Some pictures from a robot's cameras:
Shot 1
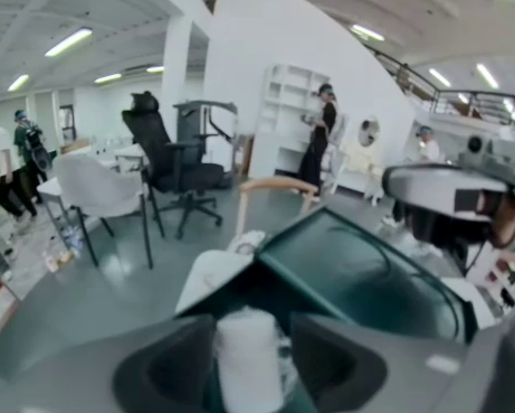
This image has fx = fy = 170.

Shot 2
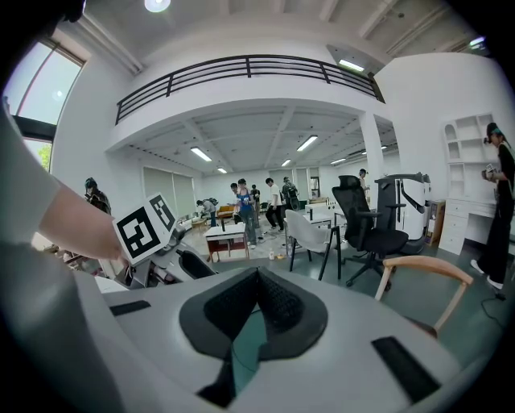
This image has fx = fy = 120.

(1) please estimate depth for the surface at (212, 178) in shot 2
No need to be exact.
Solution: About 4.9 m.
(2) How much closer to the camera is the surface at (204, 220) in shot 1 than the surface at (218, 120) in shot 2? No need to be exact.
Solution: 0.6 m.
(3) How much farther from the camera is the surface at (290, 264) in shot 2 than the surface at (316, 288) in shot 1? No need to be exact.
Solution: 1.2 m.
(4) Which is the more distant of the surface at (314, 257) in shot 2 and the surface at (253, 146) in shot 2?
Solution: The surface at (253, 146) in shot 2.
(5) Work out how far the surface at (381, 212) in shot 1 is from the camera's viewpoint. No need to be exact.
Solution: About 2.8 m.
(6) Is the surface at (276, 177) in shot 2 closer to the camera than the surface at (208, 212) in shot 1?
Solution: No.
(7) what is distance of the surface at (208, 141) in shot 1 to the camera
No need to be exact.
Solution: About 1.9 m.
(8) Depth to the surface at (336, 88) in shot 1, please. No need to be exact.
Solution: About 2.5 m.
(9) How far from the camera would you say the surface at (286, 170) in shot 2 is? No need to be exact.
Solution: About 4.8 m.
